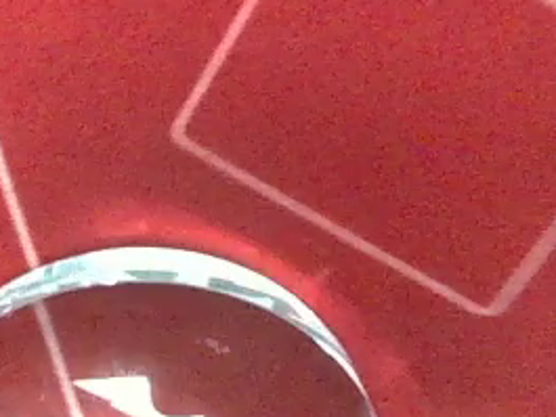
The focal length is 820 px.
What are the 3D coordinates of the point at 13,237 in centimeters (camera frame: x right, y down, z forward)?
(-3.1, 0.3, 9.5)

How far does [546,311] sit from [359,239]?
25 mm

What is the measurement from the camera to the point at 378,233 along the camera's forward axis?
0.324 feet

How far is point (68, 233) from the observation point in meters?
0.095

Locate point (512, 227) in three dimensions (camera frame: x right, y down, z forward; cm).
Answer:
(2.8, 0.2, 10.0)

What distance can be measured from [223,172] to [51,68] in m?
0.023

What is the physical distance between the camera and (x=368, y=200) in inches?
3.83

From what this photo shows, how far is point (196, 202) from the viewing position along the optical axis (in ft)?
0.313

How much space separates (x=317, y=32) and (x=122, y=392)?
0.047m

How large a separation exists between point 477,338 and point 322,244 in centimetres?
2.4

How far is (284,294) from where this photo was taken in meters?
0.099

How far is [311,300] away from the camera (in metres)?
0.101

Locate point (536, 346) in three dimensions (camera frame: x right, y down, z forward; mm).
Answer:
(32, 17, 105)

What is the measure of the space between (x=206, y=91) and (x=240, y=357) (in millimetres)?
31

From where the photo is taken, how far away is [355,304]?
101 mm

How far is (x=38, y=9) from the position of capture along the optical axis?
0.087 meters

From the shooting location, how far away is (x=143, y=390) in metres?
0.097
